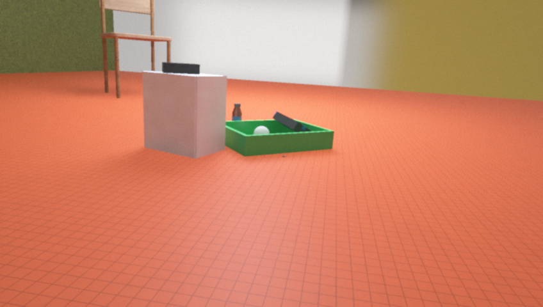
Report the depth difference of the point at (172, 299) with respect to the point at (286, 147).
-0.86 m
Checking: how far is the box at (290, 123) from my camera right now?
1.52 m
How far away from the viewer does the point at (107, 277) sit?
0.56 m
